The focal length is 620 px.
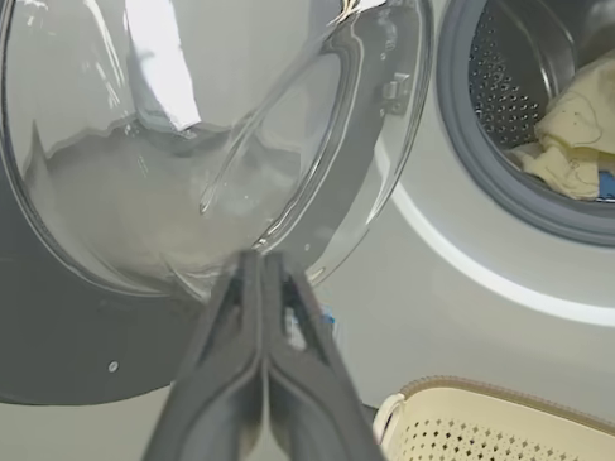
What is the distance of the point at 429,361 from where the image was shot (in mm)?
682

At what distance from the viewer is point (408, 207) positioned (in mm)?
616

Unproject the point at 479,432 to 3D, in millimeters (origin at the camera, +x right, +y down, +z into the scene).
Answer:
(169, 200, 634)

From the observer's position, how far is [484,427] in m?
0.631

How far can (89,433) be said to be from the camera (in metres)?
0.579

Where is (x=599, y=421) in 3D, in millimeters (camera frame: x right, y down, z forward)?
(266, 174, 590)

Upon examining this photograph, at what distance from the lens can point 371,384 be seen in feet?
2.370

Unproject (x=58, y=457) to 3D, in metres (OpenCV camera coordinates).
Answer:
(-0.226, 0.208, 0.551)

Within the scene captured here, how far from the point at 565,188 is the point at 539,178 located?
0.089 ft

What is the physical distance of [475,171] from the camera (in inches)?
23.33

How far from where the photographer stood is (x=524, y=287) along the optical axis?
2.018 feet

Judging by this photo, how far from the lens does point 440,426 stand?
2.106 feet

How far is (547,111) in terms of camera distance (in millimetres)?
649
